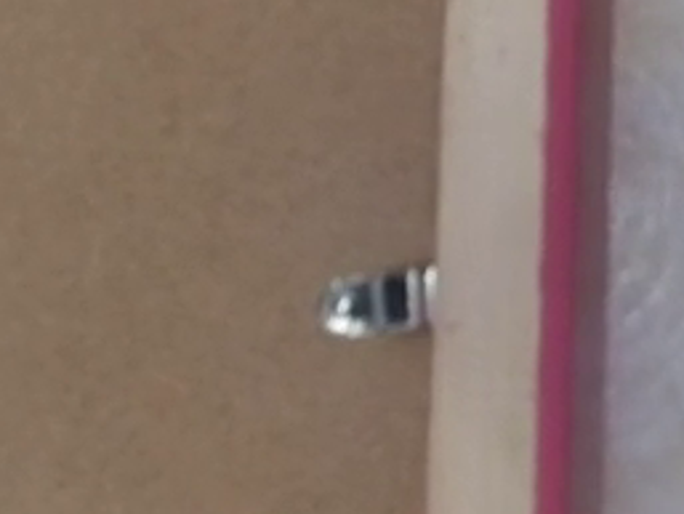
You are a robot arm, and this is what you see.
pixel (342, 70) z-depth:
0.20 m.
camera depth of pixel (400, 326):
0.19 m.
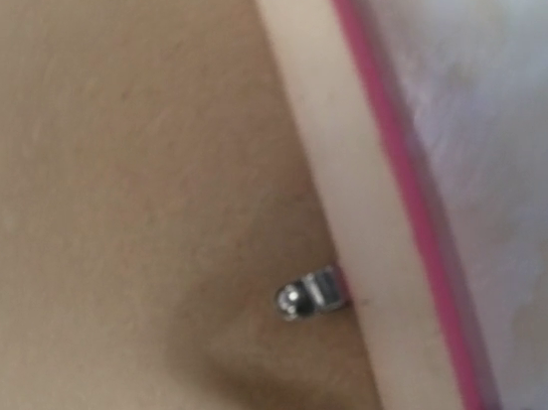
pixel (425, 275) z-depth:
0.11 m.
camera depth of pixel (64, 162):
0.16 m.
